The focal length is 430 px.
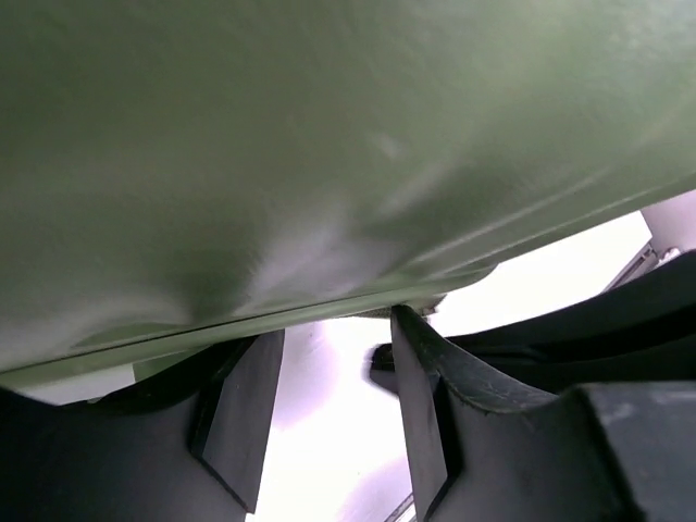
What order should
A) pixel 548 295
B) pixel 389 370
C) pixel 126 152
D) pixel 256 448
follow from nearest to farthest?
pixel 126 152
pixel 256 448
pixel 389 370
pixel 548 295

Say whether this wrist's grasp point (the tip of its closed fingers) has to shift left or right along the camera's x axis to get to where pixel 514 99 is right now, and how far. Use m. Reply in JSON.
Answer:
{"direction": "right", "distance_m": 0.034}

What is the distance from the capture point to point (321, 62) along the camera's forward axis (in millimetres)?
60

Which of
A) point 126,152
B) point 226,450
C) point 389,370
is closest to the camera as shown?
point 126,152

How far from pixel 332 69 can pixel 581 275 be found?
0.460 meters

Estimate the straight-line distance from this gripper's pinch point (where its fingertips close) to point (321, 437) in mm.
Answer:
144

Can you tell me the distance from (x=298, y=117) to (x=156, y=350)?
6.8 cm

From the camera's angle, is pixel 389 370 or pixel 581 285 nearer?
pixel 389 370

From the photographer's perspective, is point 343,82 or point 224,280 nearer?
point 343,82

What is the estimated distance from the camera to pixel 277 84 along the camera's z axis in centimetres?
6.0

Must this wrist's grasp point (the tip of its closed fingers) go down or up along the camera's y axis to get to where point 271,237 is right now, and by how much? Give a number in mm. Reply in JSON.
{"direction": "up", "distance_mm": 22}

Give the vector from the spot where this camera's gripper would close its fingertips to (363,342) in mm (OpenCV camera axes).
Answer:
(15, 35, 145)

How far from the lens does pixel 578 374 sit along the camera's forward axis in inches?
5.34

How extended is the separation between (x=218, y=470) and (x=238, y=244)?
1.76 inches

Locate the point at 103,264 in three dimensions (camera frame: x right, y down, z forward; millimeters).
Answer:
(-44, 0, 75)

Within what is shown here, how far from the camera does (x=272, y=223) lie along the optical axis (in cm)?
8.1

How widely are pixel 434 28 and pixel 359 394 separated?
252mm

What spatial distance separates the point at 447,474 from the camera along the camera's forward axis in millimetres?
68

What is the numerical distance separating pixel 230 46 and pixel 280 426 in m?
0.234

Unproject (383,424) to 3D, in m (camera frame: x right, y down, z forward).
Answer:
(0.022, 0.106, 0.286)

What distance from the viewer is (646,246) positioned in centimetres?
53.8

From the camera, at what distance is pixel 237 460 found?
0.319 feet

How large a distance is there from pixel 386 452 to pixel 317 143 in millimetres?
258

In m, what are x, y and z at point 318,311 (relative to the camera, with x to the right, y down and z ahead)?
(-0.009, 0.012, 0.118)

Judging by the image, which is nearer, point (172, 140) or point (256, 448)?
point (172, 140)

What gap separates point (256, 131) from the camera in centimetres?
6.5

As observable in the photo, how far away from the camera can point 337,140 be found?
0.232 feet
